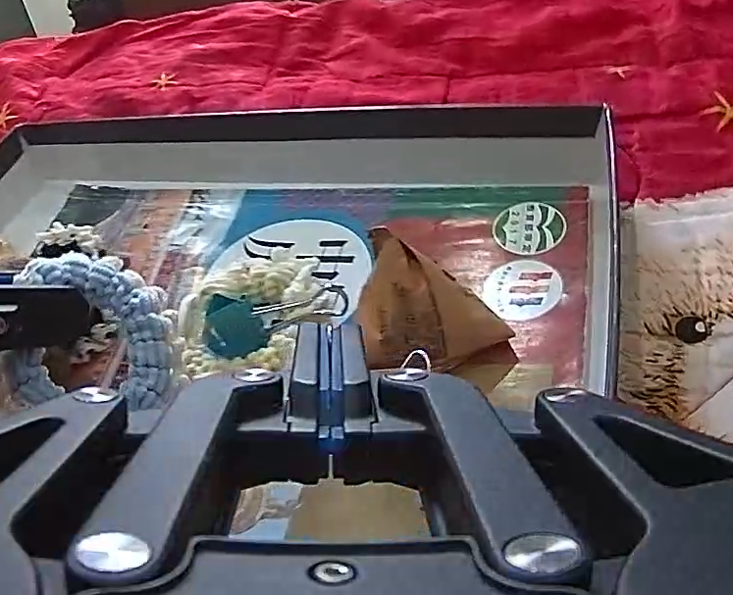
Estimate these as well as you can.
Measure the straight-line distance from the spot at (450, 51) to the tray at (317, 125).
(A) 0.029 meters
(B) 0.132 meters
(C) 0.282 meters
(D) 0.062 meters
B
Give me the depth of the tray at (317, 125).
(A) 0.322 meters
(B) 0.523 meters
A
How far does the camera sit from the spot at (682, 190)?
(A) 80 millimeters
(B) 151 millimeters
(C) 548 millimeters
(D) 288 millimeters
D
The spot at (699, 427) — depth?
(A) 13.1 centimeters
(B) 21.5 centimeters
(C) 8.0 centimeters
B
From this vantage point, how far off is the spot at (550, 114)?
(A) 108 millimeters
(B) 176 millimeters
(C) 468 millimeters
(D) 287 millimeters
D
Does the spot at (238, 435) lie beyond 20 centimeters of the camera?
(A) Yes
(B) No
B
